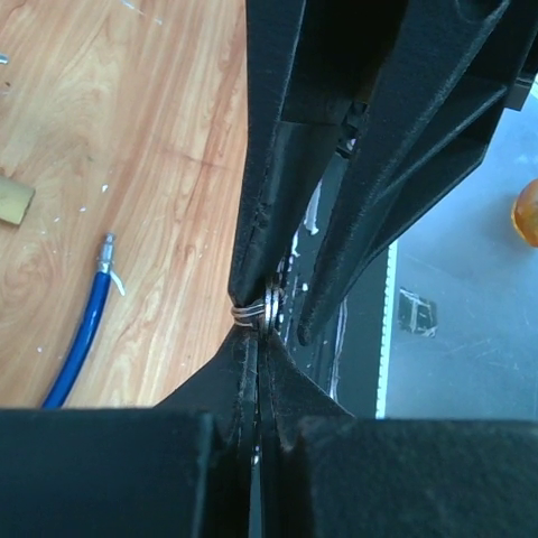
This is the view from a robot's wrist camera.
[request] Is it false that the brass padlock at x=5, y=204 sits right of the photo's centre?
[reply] yes
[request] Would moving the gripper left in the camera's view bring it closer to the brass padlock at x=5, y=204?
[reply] yes
